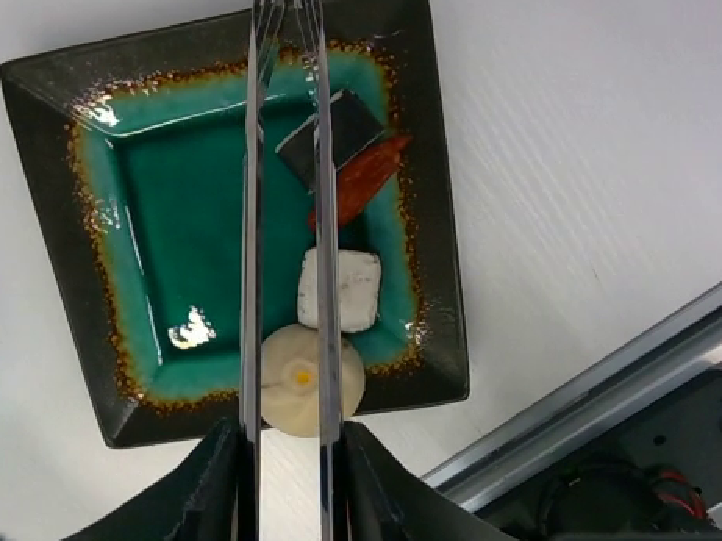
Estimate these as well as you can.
Q: How far ahead of your fingertips is the plate at (127,124), counting only the way the gripper faces?
A) 311 millimeters
B) 206 millimeters
C) 137 millimeters
D) 91 millimeters
A: B)
Q: How far across, left or right, is the white cube at (360,271) from the jaws?
A) left: 32 millimeters
B) right: 32 millimeters
A: B)
Q: 90 millimeters forward along the gripper axis — would that still leave it short of the white cube at (360,271)?
A) Yes
B) No
A: A)
